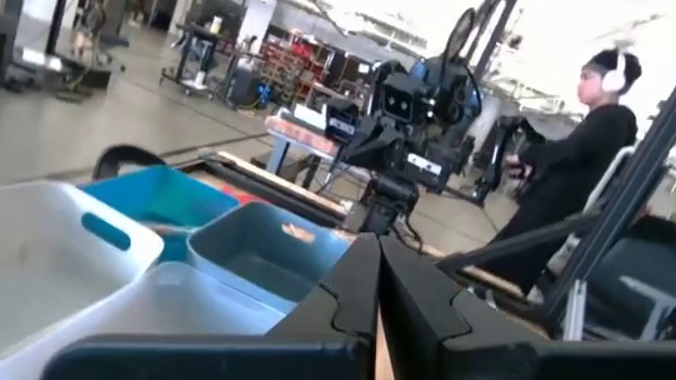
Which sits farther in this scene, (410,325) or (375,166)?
(375,166)

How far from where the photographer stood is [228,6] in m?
4.562

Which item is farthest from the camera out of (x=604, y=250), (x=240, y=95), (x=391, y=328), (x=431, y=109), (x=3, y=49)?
(x=240, y=95)

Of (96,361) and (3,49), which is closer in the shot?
(96,361)

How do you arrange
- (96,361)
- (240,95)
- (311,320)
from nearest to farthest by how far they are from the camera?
(96,361), (311,320), (240,95)

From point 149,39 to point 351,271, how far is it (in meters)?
5.426

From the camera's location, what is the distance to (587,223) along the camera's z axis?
29.93 inches

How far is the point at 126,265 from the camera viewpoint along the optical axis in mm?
383

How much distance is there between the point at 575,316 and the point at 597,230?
165 mm

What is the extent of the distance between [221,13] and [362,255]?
5.108 metres

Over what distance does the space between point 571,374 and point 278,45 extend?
4.872 meters

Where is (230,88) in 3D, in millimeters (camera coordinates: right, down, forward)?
(-1256, -1190, 4712)

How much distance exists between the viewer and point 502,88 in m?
3.948

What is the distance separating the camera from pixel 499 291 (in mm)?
828

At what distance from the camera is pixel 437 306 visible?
6.7cm

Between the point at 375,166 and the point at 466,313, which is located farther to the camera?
the point at 375,166

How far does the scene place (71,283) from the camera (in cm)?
39.4

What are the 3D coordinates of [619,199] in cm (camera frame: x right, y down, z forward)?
(51.3, 1.7, 73.1)

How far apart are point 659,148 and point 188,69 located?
4828mm

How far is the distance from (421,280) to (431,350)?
1.6cm

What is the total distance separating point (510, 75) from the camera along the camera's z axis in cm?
392.7

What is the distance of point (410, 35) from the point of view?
4.259 meters

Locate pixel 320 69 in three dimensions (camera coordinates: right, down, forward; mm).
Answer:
(-197, -1348, 4512)
